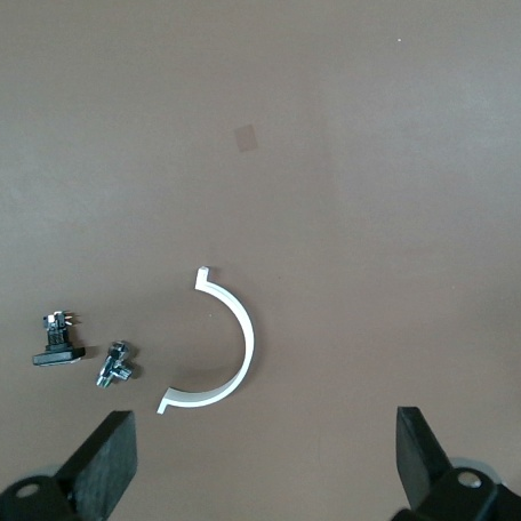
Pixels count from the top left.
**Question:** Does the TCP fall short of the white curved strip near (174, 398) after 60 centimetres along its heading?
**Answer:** No

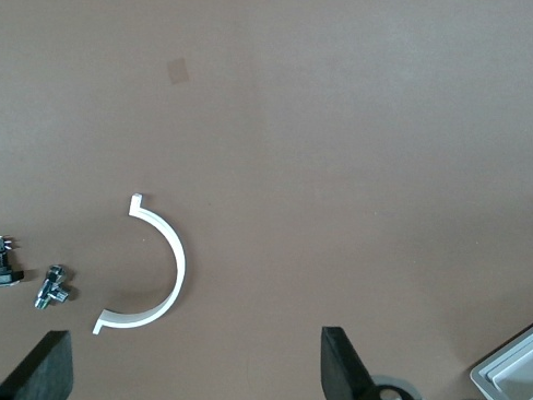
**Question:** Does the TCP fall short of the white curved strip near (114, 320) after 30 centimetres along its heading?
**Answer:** Yes

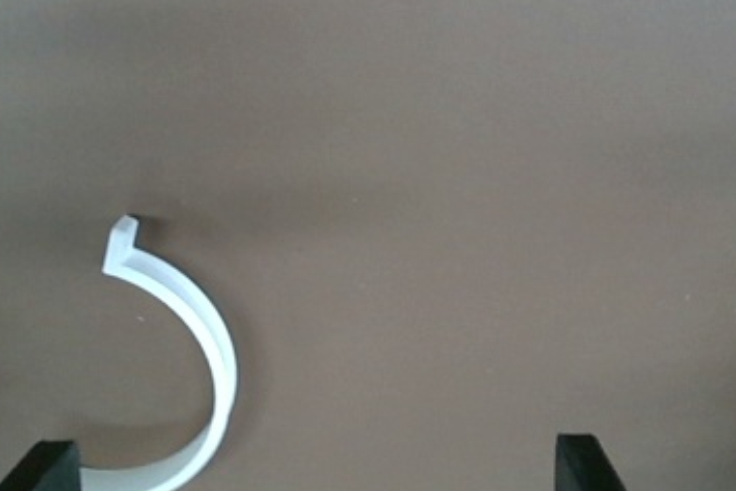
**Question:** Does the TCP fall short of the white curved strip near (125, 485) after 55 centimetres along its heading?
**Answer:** No

